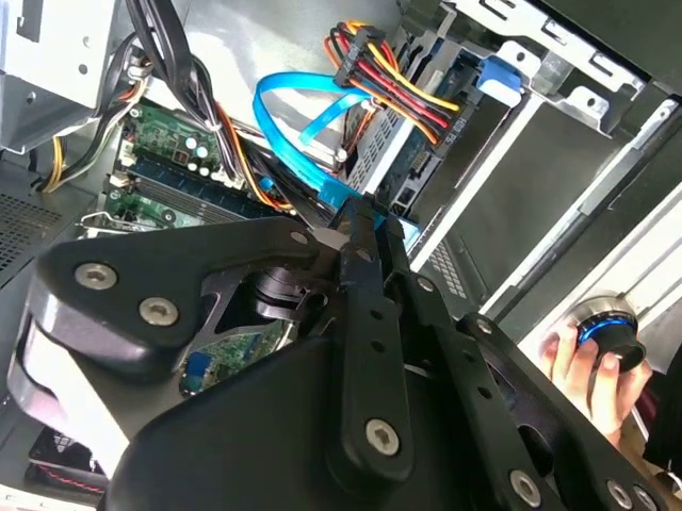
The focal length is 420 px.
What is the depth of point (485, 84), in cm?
15.7
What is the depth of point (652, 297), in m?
0.432
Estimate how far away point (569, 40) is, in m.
0.143
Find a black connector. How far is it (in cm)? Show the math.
Location: (368, 36)
Opposite edges: (337, 83), (375, 28)
Apparent size = √((375 − 337)² + (83 − 28)²) = 67 px
True size ≈ 2.5 cm
Depth = focal length × true size ÷ apparent size = 420 × 2.5 ÷ 67 = 15.7 cm
